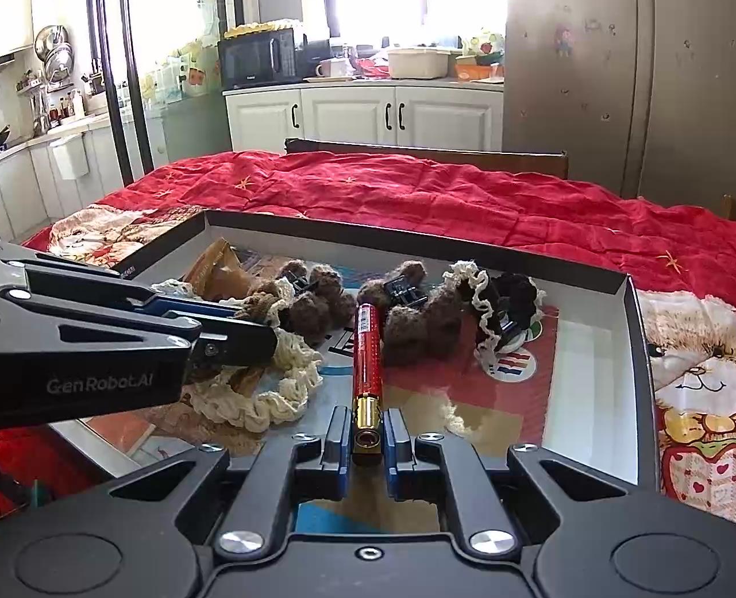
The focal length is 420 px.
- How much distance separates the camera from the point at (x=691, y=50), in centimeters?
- 80.0 cm.
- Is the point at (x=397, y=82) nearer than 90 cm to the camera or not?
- Nope.
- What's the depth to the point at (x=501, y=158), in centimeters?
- 57.1 cm.
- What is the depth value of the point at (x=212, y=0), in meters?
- 1.782 m.
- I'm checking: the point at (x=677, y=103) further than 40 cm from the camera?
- Yep.
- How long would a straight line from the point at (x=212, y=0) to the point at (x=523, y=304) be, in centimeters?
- 242.8 cm.
